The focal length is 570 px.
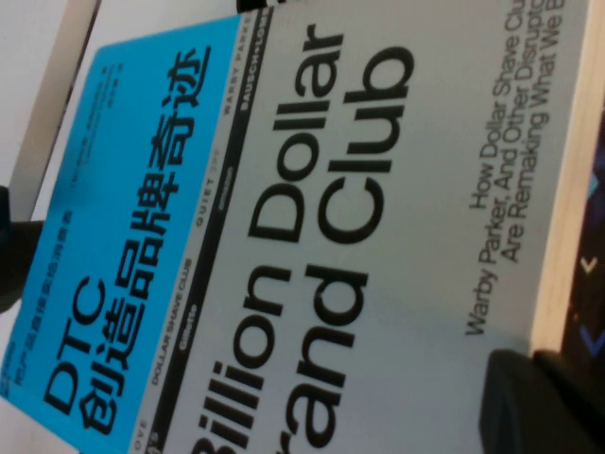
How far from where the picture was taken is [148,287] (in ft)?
0.648

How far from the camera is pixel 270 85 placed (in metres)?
0.183

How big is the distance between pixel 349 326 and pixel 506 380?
0.156ft

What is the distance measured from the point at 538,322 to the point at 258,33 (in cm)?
13.0

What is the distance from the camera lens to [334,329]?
0.481 feet

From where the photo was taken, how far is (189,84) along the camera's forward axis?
0.690 feet

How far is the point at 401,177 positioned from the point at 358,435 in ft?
0.209

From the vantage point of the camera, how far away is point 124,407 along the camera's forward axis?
0.191 meters

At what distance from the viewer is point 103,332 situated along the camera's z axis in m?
0.208

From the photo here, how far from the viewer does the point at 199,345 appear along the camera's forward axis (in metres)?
0.176

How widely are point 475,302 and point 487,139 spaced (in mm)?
38

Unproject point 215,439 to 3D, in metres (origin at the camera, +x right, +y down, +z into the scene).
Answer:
(-0.024, 0.057, 0.164)

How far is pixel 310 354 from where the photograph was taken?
15.0 centimetres

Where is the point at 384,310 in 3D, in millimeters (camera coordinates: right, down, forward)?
(20, 17, 139)

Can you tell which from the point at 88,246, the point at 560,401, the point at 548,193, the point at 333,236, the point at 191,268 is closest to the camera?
the point at 560,401

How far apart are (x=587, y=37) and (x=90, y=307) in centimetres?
18.2

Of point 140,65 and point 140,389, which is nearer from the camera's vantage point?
point 140,389

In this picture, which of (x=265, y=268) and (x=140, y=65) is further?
(x=140, y=65)

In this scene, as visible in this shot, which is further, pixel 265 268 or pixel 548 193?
pixel 265 268

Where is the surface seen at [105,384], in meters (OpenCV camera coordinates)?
(-0.068, 0.050, 0.200)

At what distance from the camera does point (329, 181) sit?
159 mm

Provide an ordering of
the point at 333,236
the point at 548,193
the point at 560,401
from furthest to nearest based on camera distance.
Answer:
the point at 333,236 > the point at 548,193 > the point at 560,401

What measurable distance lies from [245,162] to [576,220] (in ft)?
0.321
